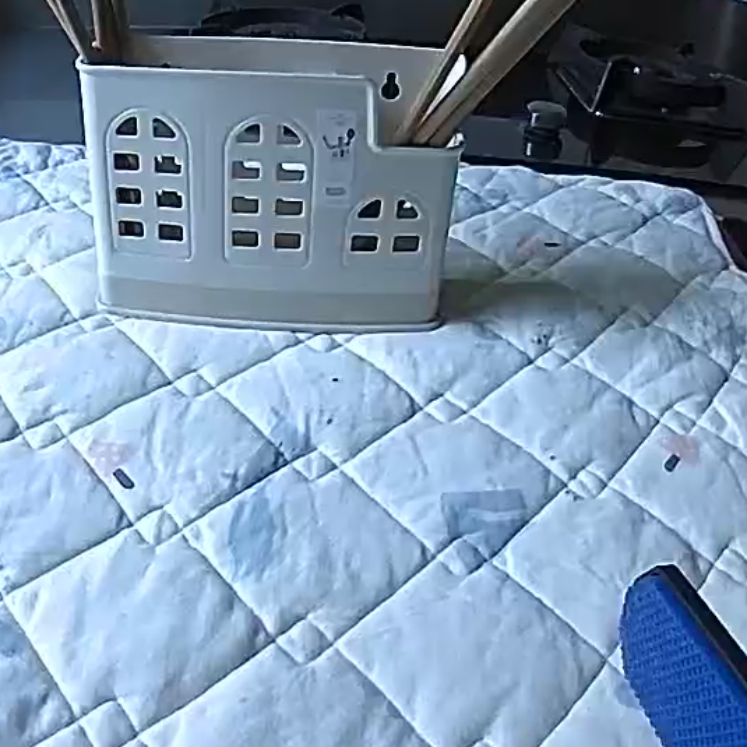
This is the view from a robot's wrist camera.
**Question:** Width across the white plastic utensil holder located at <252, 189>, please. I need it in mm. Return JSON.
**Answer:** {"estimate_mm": 188}

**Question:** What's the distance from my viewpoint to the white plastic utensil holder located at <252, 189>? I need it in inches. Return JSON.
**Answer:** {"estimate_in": 16.9}

